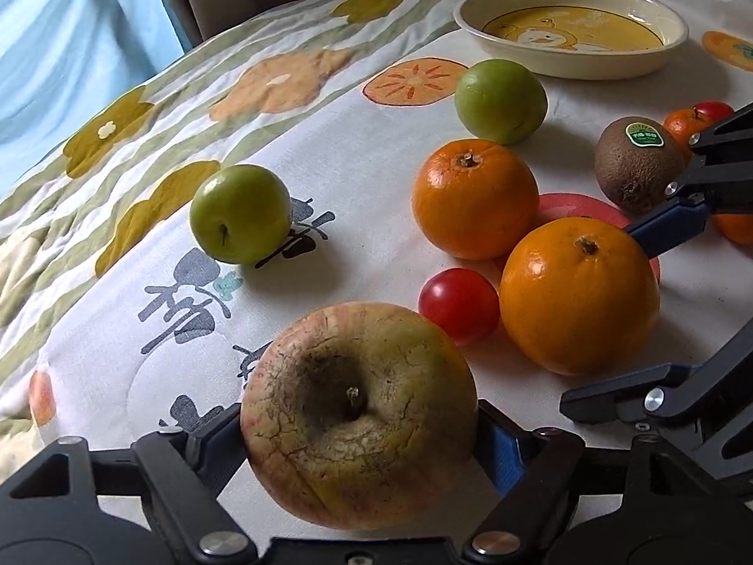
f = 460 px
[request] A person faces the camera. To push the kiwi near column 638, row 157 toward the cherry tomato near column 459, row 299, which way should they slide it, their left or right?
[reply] Right.
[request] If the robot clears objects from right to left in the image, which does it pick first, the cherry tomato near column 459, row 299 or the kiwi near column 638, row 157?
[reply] The kiwi.
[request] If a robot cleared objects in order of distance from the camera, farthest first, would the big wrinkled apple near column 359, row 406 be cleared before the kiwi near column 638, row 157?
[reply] No.
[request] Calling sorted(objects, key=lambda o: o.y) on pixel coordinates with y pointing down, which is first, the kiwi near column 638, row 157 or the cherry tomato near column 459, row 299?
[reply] The kiwi.
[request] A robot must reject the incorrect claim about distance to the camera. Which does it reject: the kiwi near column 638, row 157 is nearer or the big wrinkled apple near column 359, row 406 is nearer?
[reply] The kiwi is nearer.
